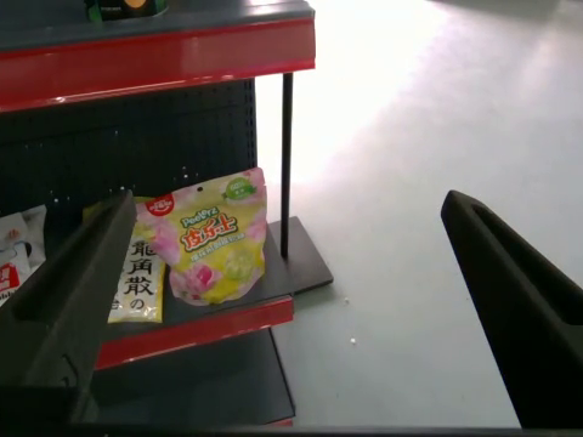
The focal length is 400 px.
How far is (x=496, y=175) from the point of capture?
171.3cm

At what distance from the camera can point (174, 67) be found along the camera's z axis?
1.013 ft

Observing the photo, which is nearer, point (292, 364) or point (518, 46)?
point (292, 364)

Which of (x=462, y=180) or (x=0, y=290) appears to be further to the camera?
(x=462, y=180)

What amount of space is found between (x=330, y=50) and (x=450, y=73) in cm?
65.0

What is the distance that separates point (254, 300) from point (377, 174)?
44.36 inches

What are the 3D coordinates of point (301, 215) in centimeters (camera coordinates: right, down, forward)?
(3.4, -1.1, 146.7)

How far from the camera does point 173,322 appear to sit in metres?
0.60

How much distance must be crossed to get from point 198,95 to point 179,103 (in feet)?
0.12

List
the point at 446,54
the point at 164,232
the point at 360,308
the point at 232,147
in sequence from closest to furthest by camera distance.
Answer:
1. the point at 164,232
2. the point at 232,147
3. the point at 360,308
4. the point at 446,54

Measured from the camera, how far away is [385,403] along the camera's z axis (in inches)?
41.23

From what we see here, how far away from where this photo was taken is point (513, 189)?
1.66 metres

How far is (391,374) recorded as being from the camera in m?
1.10

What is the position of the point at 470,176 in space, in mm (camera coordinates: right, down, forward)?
(718, -170, 1693)

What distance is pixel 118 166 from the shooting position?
28.64 inches

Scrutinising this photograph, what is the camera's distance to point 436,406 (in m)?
1.06

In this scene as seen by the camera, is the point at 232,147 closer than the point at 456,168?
Yes

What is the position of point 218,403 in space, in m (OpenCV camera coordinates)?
(-0.168, 0.421, 0.901)

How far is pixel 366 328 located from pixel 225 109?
0.77m

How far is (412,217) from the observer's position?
150.6 cm

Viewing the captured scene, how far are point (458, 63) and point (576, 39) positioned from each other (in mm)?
891

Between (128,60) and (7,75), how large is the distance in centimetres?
8.5

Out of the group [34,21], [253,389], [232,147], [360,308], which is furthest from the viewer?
[360,308]
